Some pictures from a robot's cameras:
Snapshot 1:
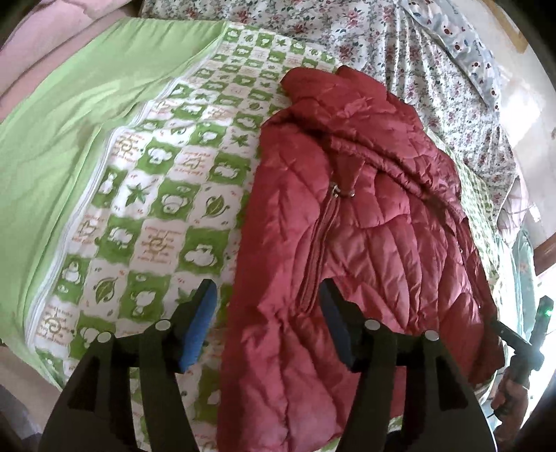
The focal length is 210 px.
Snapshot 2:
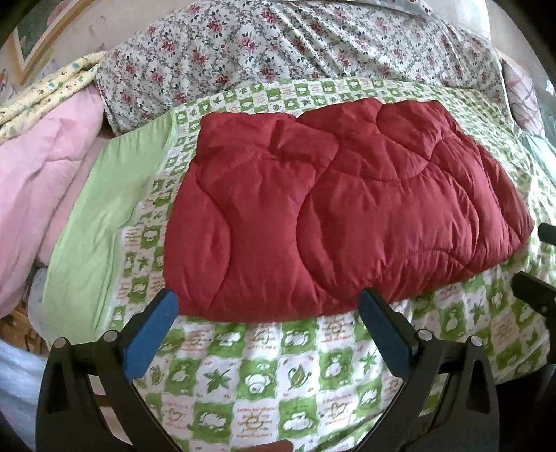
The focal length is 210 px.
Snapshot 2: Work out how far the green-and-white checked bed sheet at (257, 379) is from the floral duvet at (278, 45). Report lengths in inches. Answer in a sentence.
Measured in 3D, the distance from the green-and-white checked bed sheet at (257, 379) to the floral duvet at (278, 45) is 27.5 inches.
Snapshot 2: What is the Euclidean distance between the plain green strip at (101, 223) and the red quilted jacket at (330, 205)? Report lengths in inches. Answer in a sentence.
distance from the plain green strip at (101, 223) to the red quilted jacket at (330, 205) is roughly 19.5 inches
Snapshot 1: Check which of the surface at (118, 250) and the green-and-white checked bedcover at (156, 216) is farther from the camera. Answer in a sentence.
Of the surface at (118, 250) and the green-and-white checked bedcover at (156, 216), the one sitting further away is the green-and-white checked bedcover at (156, 216).
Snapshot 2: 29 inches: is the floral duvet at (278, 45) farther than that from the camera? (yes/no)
no
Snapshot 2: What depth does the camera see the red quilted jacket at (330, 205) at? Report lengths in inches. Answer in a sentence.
The distance from the camera to the red quilted jacket at (330, 205) is 7.4 inches.
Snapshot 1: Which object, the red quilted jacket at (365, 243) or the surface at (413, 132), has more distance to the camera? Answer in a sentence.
Comparing how far the red quilted jacket at (365, 243) and the surface at (413, 132) are from the camera, the farther is the surface at (413, 132).
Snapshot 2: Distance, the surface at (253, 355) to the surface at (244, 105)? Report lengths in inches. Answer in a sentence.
The distance from the surface at (253, 355) to the surface at (244, 105) is 23.2 inches.
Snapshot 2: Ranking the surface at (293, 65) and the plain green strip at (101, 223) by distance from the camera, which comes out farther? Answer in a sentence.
Given the surface at (293, 65) and the plain green strip at (101, 223), the farther one from the lens is the surface at (293, 65).
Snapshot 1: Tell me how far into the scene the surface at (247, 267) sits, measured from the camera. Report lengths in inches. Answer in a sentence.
The distance between the lens and the surface at (247, 267) is 5.7 inches.
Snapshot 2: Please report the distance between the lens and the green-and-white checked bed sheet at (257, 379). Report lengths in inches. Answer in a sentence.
The green-and-white checked bed sheet at (257, 379) sits 6.8 inches from the camera.
